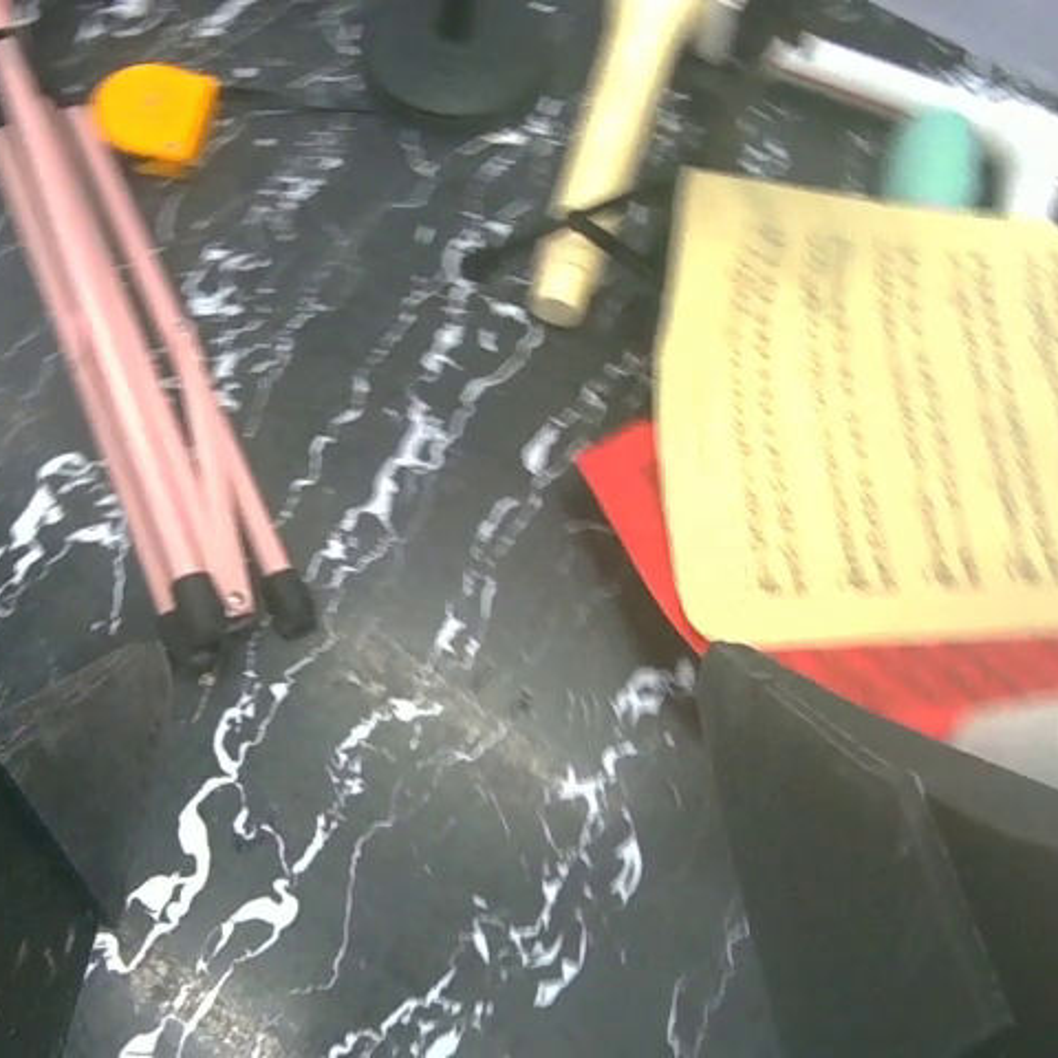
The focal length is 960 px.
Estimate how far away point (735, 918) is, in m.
0.405
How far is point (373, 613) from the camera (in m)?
0.437
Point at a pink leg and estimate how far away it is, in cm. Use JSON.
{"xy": [1, 144], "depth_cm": 48.4}
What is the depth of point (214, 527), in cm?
40.1
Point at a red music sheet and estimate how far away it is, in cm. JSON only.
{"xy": [922, 682], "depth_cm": 39.3}
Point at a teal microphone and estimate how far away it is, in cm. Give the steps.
Location: (935, 155)
Endpoints: (887, 159), (979, 159)
Size in pixels = 979 - 887 = 92 px
Actual size: about 4.5 cm
Depth = focal length * actual size / size in pixels = 960 * 4.5 / 92 = 47.0 cm
